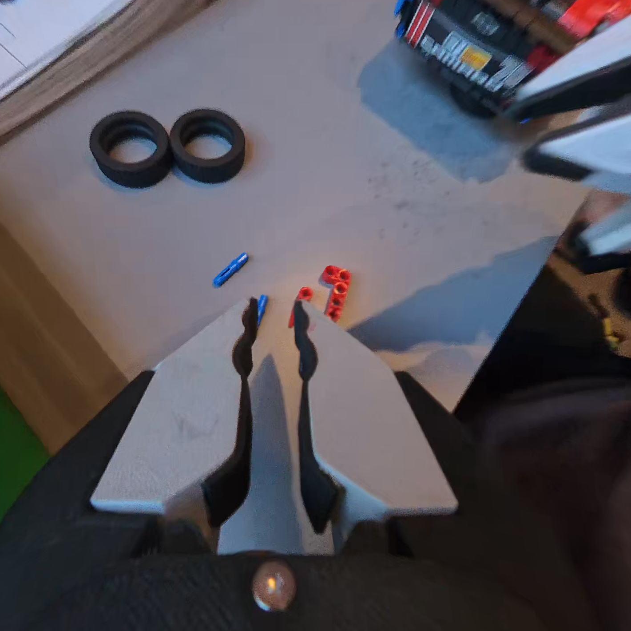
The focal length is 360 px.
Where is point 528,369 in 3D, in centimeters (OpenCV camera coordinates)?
(17.0, 4.6, 31.0)

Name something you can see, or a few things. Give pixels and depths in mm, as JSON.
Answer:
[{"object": "red L-shaped beam", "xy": [336, 290], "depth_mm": 199}]

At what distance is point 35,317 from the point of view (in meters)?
0.167

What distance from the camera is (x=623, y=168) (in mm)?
94

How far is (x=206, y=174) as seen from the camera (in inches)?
8.07

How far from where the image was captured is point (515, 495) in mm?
68

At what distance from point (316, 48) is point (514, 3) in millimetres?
121

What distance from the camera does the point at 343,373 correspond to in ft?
0.311

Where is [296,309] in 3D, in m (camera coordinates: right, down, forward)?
(-0.008, -0.001, 0.132)

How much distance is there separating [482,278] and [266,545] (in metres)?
0.191

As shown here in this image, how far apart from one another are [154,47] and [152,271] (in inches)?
6.34

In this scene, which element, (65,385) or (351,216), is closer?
(65,385)

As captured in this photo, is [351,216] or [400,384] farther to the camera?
[351,216]

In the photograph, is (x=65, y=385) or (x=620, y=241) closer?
(x=620, y=241)

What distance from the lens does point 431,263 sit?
22.7 centimetres

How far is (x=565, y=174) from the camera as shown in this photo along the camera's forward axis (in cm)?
9.8

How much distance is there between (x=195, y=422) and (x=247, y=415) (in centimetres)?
1.3

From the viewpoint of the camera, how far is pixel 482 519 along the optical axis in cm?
6.3
